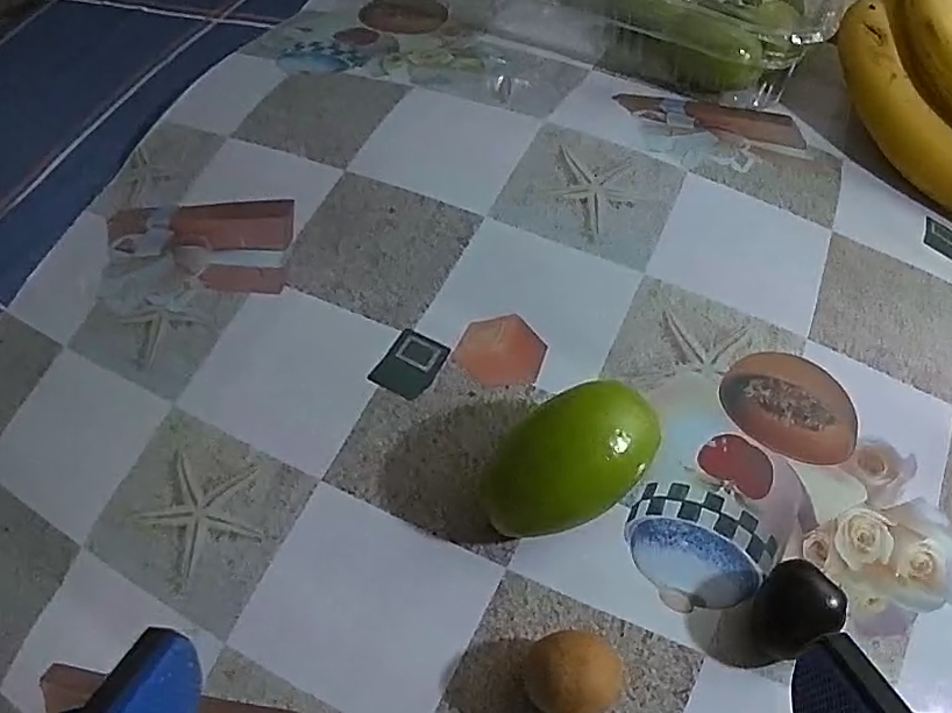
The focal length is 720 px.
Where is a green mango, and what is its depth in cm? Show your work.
Pixel: (572, 458)
Edge pixels: (485, 512), (652, 408)
Size in pixels = √((652 - 485)² + (512 - 408)²) = 197 px
True size ≈ 5.8 cm
Depth = focal length · true size / size in pixels = 720 · 5.8 / 197 = 21.2 cm
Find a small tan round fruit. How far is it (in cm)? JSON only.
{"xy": [572, 674], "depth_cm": 18.0}
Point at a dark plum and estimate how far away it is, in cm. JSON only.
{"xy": [798, 604], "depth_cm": 18.8}
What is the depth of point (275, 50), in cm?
34.2
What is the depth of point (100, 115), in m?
0.33
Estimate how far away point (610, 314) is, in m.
0.26
